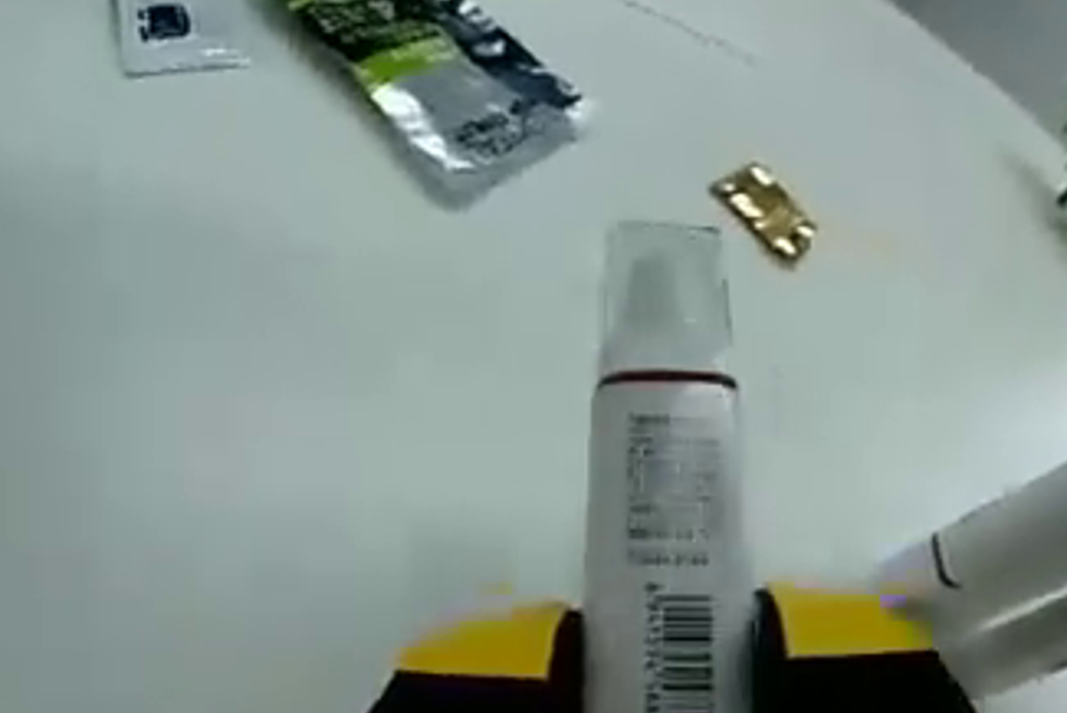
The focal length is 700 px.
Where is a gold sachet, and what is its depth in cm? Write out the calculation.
Pixel: (760, 208)
Edge pixels: (731, 174), (807, 251)
Apparent size = √((807 - 731)² + (251 - 174)²) = 108 px
Actual size ≈ 6.3 cm
Distance from the camera = focal length · actual size / apparent size = 700 · 6.3 / 108 = 40.8 cm
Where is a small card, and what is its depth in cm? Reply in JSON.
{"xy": [178, 27], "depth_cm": 23.8}
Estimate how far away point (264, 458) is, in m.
0.170
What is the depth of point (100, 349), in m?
0.157
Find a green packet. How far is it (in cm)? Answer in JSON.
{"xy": [415, 70], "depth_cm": 29.7}
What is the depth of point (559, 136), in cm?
33.5
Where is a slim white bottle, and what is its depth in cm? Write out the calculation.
Pixel: (661, 537)
Edge pixels: (589, 532), (743, 532)
Apparent size = 743 - 589 = 154 px
Actual size ≈ 2.4 cm
Distance from the camera = focal length · actual size / apparent size = 700 · 2.4 / 154 = 10.9 cm
